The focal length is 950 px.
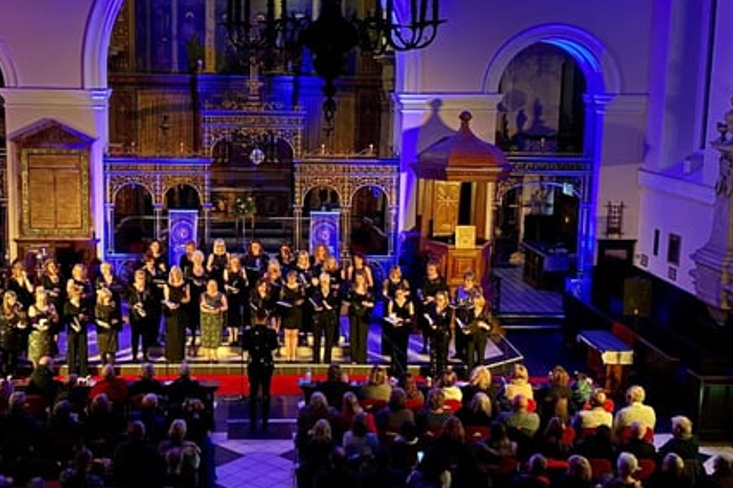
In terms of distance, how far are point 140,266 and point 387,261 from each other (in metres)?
5.17

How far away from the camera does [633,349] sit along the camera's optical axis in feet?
48.0

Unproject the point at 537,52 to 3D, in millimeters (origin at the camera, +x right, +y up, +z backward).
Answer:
(3983, 4511, -22838)

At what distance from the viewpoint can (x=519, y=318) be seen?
59.2 ft

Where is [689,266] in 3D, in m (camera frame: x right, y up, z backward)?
(5.28, -0.36, -16.35)

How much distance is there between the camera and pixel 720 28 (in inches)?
603

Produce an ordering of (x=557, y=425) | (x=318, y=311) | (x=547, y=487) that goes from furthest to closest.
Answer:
(x=318, y=311), (x=557, y=425), (x=547, y=487)

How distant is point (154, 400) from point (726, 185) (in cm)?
900

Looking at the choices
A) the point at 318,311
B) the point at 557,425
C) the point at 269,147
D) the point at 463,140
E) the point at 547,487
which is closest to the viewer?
the point at 547,487

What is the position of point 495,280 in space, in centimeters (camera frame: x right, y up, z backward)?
(228, -64, -1728)

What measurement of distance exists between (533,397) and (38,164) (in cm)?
998

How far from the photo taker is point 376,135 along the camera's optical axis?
23.0m

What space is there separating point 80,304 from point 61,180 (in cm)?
411

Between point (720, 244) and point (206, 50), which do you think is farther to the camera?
point (206, 50)

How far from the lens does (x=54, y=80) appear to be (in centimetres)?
1651

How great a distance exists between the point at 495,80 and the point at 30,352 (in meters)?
9.65

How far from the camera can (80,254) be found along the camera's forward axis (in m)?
16.5

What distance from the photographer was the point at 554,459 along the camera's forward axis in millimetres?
9252

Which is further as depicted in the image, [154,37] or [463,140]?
[154,37]

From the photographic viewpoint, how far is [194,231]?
56.9 feet

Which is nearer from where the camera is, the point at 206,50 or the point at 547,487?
the point at 547,487

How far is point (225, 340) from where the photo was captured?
49.8ft

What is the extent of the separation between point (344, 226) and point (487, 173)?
3.02m
